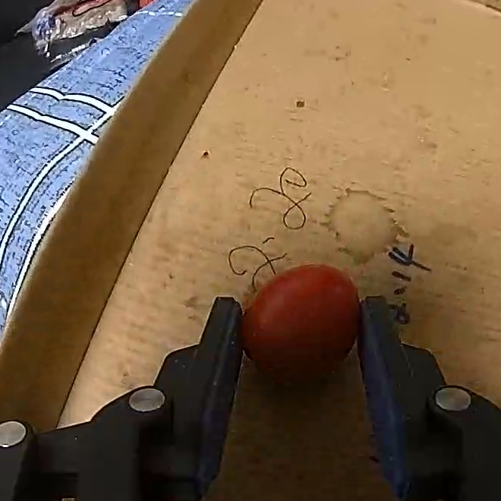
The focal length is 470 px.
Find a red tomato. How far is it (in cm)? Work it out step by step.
Location: (302, 321)
Edge pixels: (258, 368), (348, 277)
Apparent size = sqrt((348 - 258)^2 + (368 - 277)^2) = 128 px
Actual size ≈ 3.2 cm
Depth = focal length * actual size / apparent size = 470 * 3.2 / 128 = 11.8 cm
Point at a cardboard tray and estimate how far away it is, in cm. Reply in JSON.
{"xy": [369, 91], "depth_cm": 19.7}
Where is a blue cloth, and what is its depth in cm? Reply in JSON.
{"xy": [2, 187], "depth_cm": 16.0}
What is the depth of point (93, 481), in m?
0.056
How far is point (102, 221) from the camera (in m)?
0.129
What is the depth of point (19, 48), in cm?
75.7
